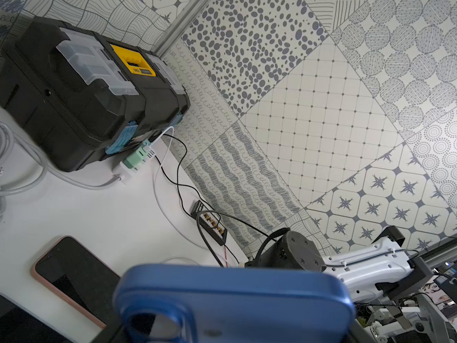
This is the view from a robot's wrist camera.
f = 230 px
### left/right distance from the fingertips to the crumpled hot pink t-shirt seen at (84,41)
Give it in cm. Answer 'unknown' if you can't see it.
unknown

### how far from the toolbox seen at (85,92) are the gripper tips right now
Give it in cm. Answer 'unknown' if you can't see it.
41.5 centimetres.

